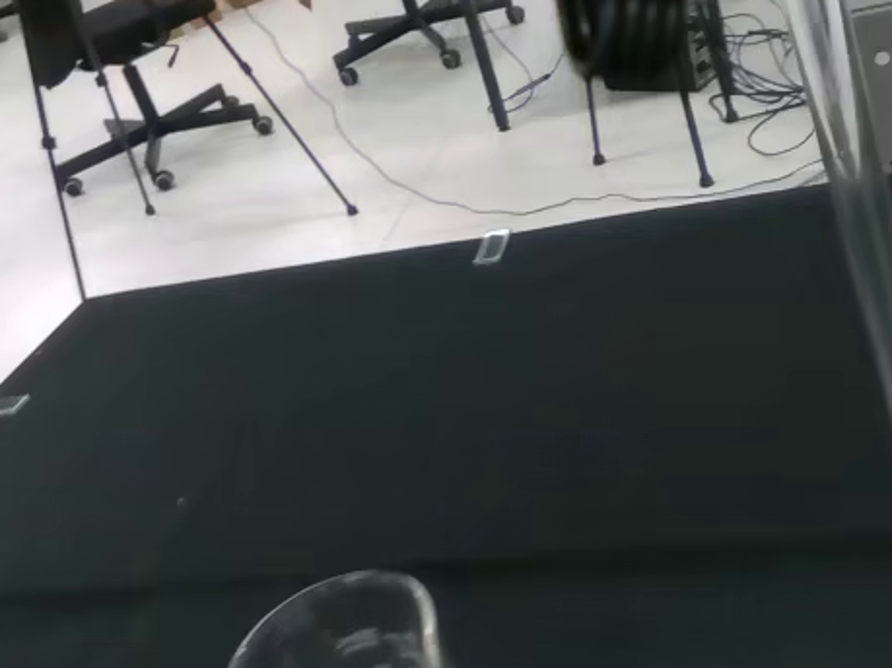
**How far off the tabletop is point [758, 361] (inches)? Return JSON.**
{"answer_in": 0.0}

